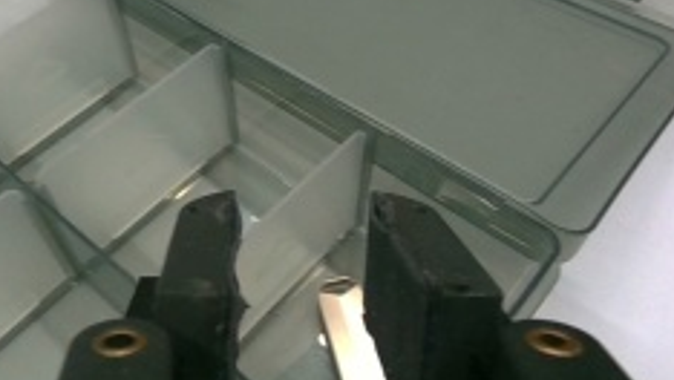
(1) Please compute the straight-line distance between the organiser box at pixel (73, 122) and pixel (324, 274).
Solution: Best guess: 10.0 centimeters.
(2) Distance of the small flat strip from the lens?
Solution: About 15.3 centimeters.
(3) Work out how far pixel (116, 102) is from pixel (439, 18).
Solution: 11.9 centimeters
